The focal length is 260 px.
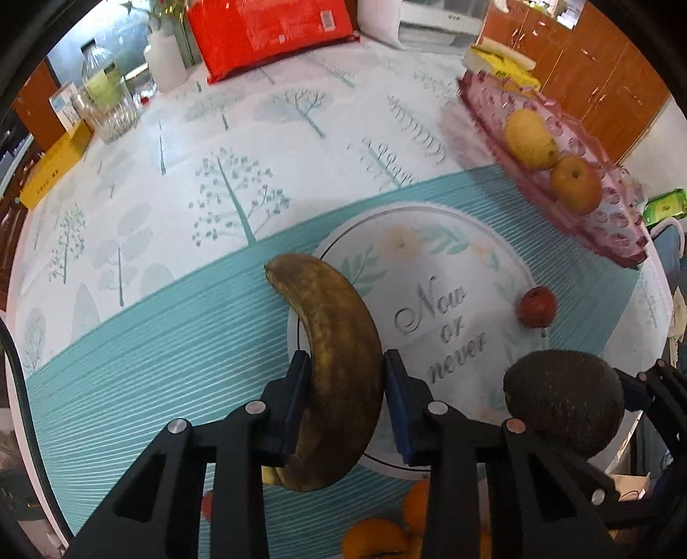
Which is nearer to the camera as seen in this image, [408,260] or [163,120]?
[408,260]

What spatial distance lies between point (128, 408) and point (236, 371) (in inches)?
4.03

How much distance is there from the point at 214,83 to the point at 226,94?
0.07 m

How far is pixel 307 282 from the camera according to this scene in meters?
0.13

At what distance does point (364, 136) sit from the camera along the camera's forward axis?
226 millimetres

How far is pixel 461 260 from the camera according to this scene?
0.18 metres

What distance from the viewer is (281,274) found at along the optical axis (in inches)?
5.48

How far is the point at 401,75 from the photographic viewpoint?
0.29 m

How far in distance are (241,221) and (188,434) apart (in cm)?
16.2

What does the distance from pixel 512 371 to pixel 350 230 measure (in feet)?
0.46

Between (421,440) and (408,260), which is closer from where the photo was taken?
(421,440)

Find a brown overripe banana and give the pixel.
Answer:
(335,344)

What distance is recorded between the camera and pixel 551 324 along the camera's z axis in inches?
6.68

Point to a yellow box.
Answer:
[53,170]

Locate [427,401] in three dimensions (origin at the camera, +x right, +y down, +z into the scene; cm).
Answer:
(3.0, 3.8, 8.3)

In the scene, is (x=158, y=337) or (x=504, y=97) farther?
(x=504, y=97)

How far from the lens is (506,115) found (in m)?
0.23

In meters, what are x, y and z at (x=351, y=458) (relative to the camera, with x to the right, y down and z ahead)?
(0.004, 0.070, 0.096)

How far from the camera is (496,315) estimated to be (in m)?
0.17
